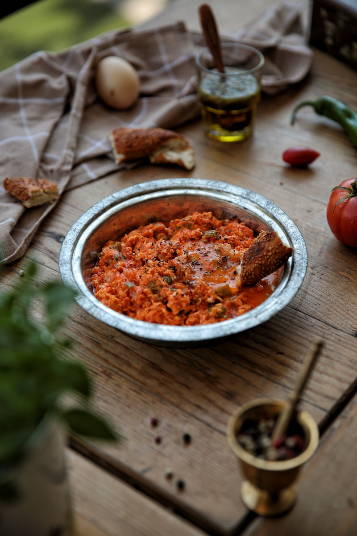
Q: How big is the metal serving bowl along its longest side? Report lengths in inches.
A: about 7.8 in
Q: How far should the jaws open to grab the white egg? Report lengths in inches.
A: about 1.8 in
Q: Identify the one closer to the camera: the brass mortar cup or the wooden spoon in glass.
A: the brass mortar cup
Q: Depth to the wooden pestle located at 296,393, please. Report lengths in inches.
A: about 19.2 in
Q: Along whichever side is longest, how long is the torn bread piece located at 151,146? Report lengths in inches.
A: about 3.3 in
